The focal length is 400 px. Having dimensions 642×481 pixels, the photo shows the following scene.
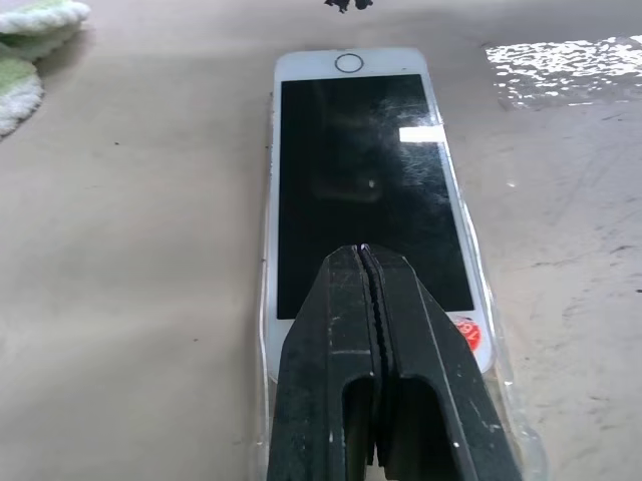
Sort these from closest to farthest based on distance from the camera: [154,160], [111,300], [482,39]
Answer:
1. [111,300]
2. [154,160]
3. [482,39]

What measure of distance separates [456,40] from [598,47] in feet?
0.194

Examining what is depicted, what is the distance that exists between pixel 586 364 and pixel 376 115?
0.096 m

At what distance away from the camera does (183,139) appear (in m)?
0.151

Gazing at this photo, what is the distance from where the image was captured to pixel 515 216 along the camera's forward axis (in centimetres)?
12.3

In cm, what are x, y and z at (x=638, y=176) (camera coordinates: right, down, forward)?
(10.4, -2.1, 12.8)

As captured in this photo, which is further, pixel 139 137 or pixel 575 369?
pixel 139 137

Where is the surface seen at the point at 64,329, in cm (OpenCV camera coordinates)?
(-7.2, 2.5, 11.0)

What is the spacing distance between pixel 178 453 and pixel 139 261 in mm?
57

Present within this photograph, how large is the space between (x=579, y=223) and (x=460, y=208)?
0.123 feet

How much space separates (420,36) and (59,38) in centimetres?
17.3

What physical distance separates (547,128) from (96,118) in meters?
0.177

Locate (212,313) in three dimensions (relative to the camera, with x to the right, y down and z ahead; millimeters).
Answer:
(-30, 20, 110)

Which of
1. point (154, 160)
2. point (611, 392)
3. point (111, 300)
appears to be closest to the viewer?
point (611, 392)

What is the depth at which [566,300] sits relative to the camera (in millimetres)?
106

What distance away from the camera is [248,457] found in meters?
0.089

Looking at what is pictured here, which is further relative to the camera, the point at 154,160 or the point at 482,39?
the point at 482,39

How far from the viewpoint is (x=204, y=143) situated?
14.9 centimetres

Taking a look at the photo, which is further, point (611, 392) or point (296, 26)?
point (296, 26)

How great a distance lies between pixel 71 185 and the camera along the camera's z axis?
5.55 inches

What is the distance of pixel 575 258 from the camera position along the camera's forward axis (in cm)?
11.3

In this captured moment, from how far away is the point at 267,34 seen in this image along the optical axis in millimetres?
187

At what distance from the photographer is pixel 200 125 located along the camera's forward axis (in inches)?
6.10
